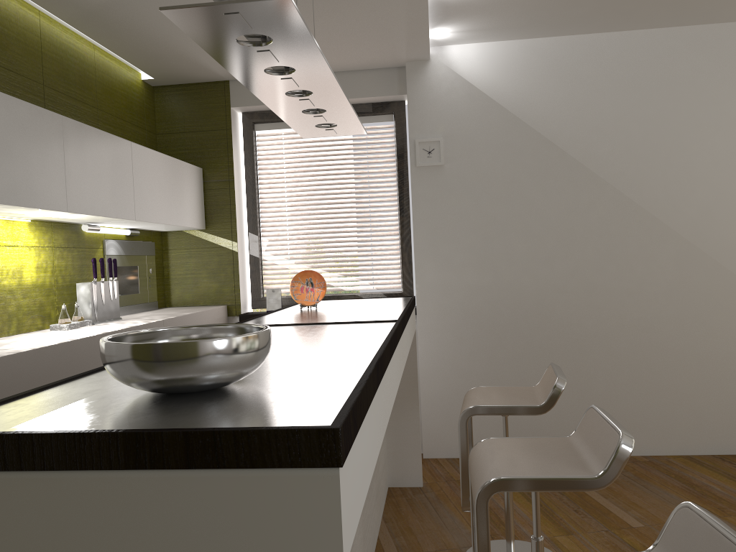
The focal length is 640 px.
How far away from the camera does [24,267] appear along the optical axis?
3040 millimetres

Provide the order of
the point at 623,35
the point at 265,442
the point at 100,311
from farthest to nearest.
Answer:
1. the point at 623,35
2. the point at 100,311
3. the point at 265,442

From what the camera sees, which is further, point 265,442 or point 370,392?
point 370,392

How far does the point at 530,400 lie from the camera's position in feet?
8.71

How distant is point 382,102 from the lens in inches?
179

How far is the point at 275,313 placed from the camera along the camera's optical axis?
2.94 metres

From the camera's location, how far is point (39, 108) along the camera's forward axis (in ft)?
8.74

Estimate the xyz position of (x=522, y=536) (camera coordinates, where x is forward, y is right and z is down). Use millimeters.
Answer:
(3055, 742, 1249)

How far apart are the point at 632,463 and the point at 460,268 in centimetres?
164

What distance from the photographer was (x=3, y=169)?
242 centimetres

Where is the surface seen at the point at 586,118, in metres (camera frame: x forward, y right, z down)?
(4.14, 1.42, -1.02)

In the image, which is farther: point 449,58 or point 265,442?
point 449,58

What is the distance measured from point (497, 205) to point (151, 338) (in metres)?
3.24

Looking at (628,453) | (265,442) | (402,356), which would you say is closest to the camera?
(265,442)

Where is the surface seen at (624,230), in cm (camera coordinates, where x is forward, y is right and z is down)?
(413, 166, -30)

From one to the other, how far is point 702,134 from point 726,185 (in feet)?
1.19

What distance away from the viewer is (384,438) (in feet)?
12.2

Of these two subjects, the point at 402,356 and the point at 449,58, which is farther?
the point at 449,58

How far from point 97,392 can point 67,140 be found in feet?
6.65

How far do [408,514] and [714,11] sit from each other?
135 inches

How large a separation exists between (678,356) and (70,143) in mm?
3744

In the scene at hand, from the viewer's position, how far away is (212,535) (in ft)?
2.87

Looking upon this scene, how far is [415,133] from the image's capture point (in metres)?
4.26
